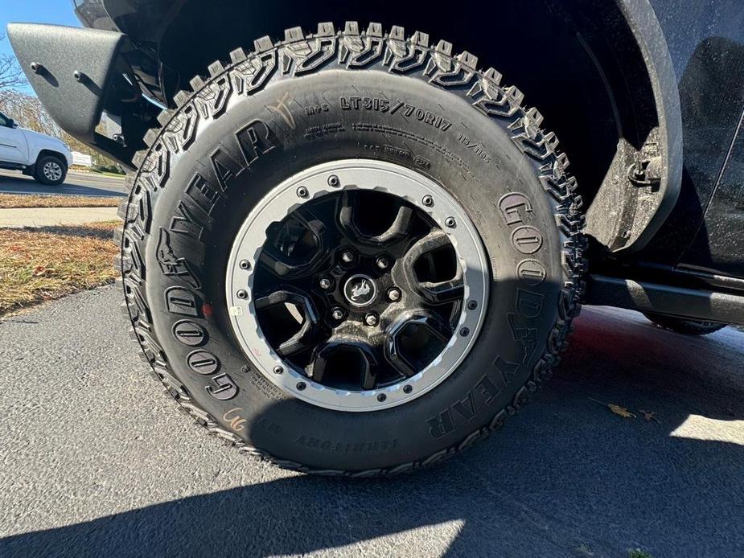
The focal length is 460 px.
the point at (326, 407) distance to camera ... 86.4 cm
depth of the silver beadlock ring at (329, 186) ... 82.7 cm
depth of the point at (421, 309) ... 89.9 cm
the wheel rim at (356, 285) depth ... 90.4 cm
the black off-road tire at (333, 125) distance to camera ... 81.9 cm
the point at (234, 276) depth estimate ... 83.2 cm
